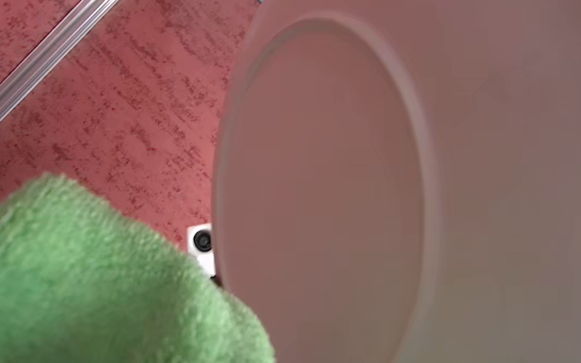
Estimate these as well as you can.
### Which is the closer of the two, the spot at pixel (418, 79) or the spot at pixel (157, 204)?
the spot at pixel (418, 79)

### Which one's nearer, the spot at pixel (21, 33) or the spot at pixel (44, 267)?
the spot at pixel (44, 267)

### How far is the spot at pixel (82, 170) from where the picture was taken?
663 millimeters

### distance camera the spot at pixel (282, 27)
190 millimeters

### Give me the depth of the spot at pixel (14, 35).
544 millimeters

